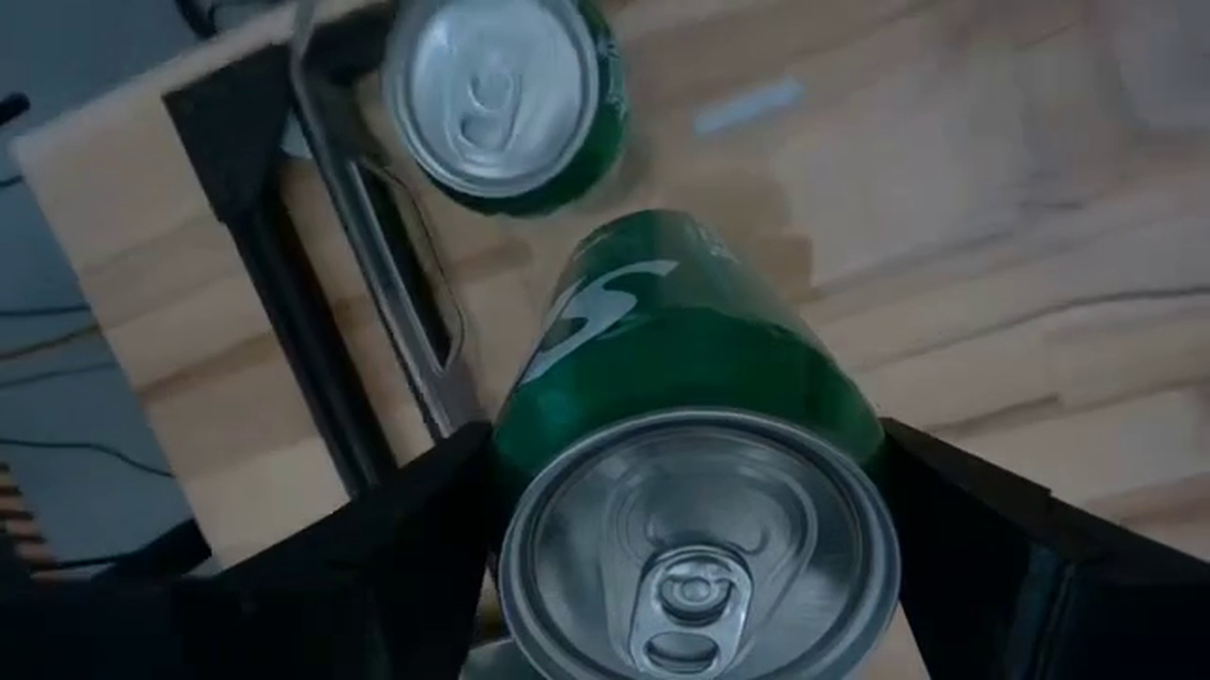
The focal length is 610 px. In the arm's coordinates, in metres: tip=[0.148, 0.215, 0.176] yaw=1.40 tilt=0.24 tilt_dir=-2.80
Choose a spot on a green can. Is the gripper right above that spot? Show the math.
Green can: at (691, 386)
Spot straight below the gripper: (665, 452)
Offset right in the picture: about 0.004 m
Offset up in the picture: about 0.019 m
Picture right, in the arm's axes = (cos(yaw), sin(yaw)) = (cos(1.40), sin(1.40)) = (0.170, 0.985)
Picture up, in the arm's axes = (-sin(yaw), cos(yaw)) = (-0.985, 0.170)
Move = offset right * picture right + offset up * picture up = 0.004 * (0.170, 0.985) + 0.019 * (-0.985, 0.170) = (-0.018, 0.007) m
Goal = tip + move = (0.148, 0.215) + (-0.018, 0.007) = (0.130, 0.222) m
Distance to move = sqrt((-0.018)^2 + 0.007^2) = 0.019 m
Lined up (within 0.02 m)? 0.019 < 0.02, so yes
